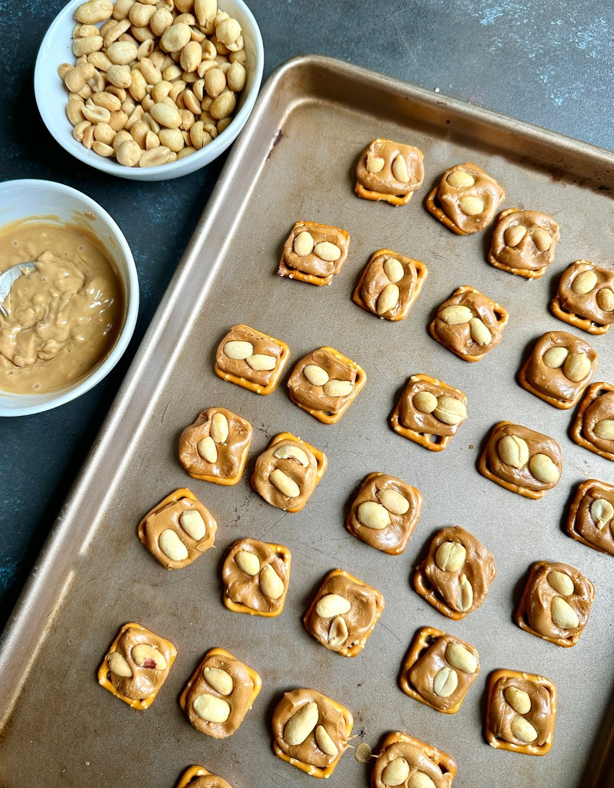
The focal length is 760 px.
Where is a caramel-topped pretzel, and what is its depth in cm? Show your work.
Position in the image: (219, 693)
Endpoints: (202, 732), (235, 657)
Apparent size = √((235 - 202)² + (732 - 657)²) = 82 px
Physical size ≈ 2.8 cm
Depth = focal length × physical size / apparent size = 760 × 2.8 / 82 = 26.0 cm
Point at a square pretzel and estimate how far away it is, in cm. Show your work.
Position in the image: (352, 630)
Endpoints: (333, 650), (354, 576)
Apparent size = √((354 - 333)² + (650 - 576)²) = 77 px
Physical size ≈ 2.7 cm
Depth = focal length × physical size / apparent size = 760 × 2.7 / 77 = 26.6 cm
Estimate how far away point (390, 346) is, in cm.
28.3
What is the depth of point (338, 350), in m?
0.282
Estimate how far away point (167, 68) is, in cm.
27.6
